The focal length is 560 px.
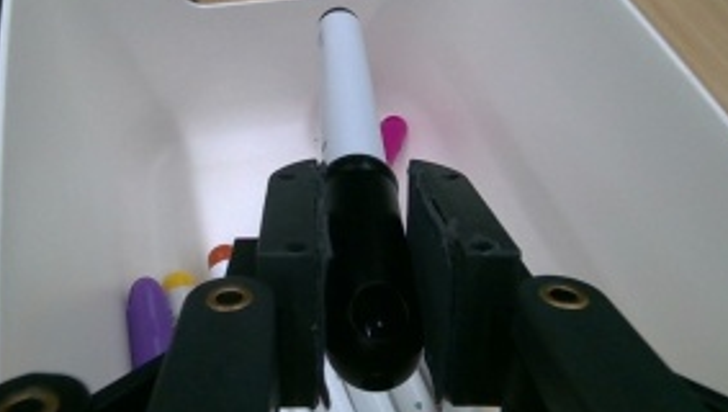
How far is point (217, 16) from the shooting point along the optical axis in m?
0.236

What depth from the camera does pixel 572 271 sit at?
22.9 cm

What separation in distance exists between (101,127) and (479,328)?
0.655ft

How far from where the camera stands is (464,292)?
0.074 m

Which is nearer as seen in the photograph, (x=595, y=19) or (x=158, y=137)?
(x=595, y=19)

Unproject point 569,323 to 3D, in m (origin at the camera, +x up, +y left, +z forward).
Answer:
(-0.013, -0.023, 0.065)

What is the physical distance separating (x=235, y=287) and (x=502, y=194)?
0.693 ft

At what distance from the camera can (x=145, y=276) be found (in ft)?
0.753

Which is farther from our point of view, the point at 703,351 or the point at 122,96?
the point at 122,96

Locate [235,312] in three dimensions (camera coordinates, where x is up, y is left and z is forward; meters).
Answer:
(-0.012, 0.015, 0.064)

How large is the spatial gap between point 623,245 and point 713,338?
3.9cm

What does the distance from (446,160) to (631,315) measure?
12.5 centimetres

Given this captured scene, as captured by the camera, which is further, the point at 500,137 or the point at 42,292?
the point at 500,137

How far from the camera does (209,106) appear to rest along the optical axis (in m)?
0.279

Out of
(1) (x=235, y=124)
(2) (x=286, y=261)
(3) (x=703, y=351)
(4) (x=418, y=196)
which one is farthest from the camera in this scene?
(1) (x=235, y=124)

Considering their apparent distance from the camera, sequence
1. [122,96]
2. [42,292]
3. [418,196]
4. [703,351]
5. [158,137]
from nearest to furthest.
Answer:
[418,196] → [42,292] → [703,351] → [122,96] → [158,137]

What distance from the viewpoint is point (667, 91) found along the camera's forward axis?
16.8 centimetres

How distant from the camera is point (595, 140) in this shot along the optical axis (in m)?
0.200

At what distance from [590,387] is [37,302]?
4.56 inches

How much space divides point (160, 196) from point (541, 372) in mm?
238

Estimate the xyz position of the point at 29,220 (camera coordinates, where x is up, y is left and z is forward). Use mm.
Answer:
(-4, 79, 126)

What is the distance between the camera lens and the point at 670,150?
0.172 meters

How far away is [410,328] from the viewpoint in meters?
0.087
